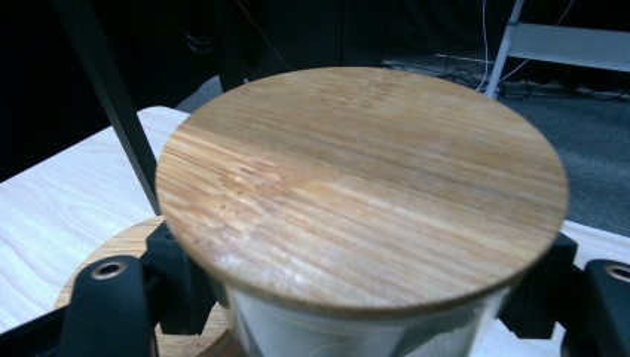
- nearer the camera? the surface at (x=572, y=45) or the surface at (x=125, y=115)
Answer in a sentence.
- Depth-wise, of the surface at (x=572, y=45) and the surface at (x=125, y=115), the nearer is the surface at (x=125, y=115).
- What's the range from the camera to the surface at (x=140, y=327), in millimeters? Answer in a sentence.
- The depth of the surface at (x=140, y=327) is 55 mm.
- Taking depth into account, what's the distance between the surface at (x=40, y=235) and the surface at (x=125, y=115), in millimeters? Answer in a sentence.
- Measured in 3D, the distance from the surface at (x=40, y=235) to the surface at (x=125, y=115) is 199 mm.
